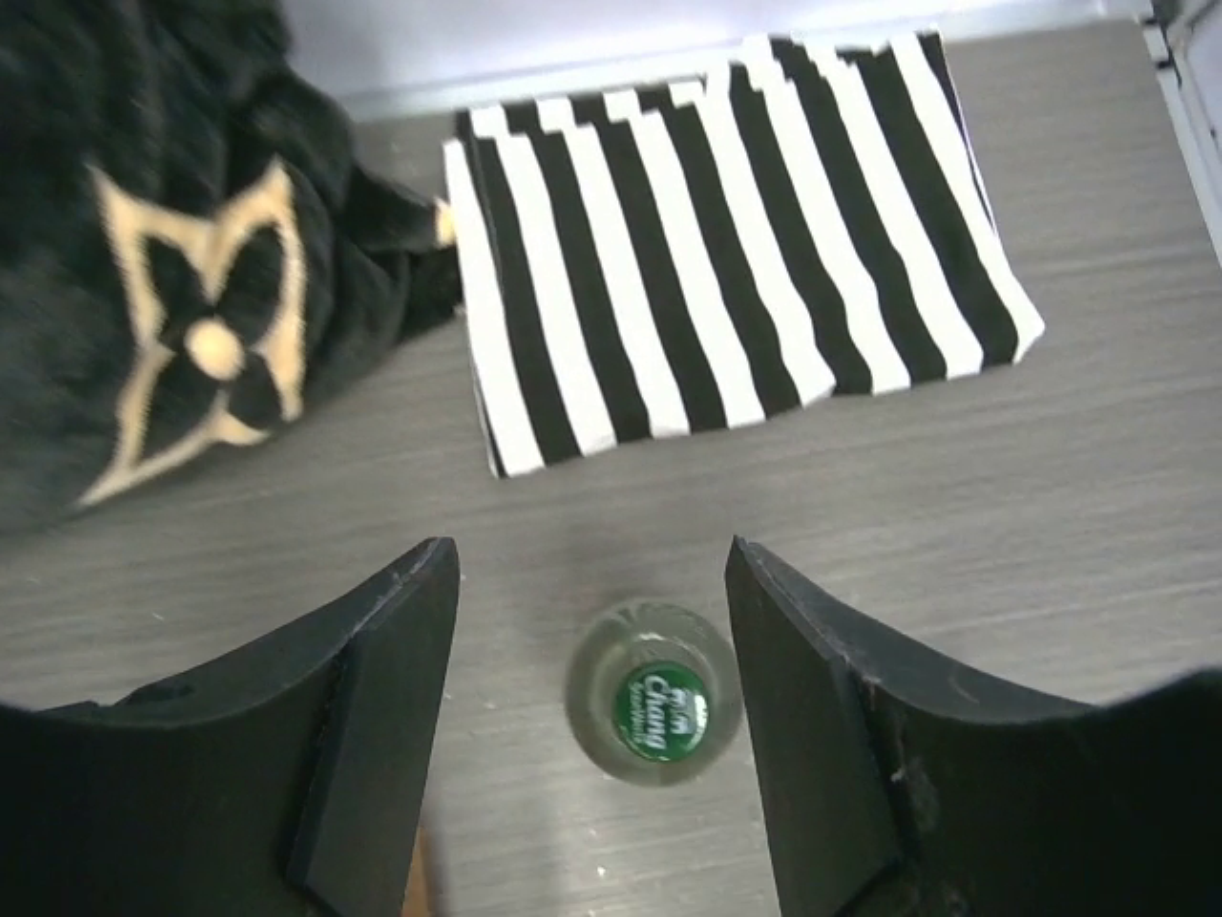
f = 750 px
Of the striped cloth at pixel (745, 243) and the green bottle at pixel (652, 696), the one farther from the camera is the striped cloth.
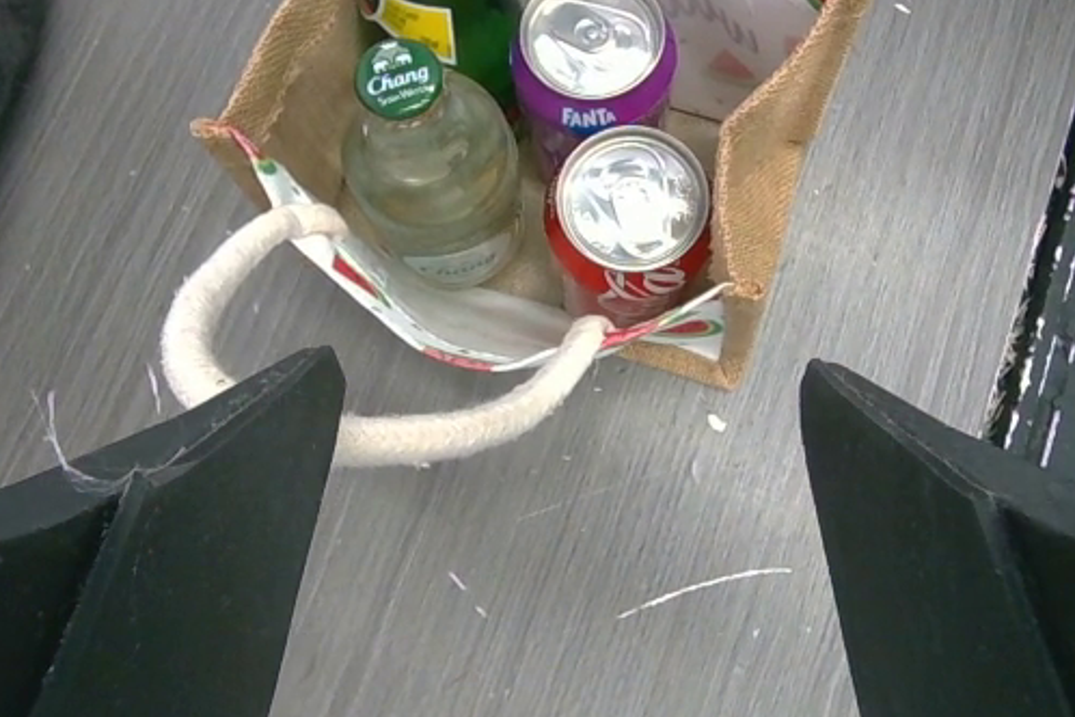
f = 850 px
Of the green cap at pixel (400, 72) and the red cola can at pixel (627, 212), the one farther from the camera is the red cola can.
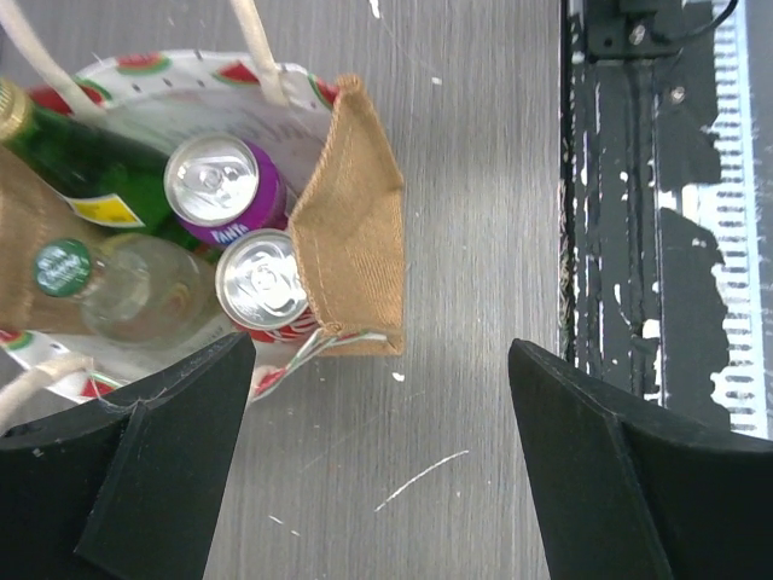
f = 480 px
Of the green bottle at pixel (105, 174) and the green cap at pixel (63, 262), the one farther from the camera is the green bottle.
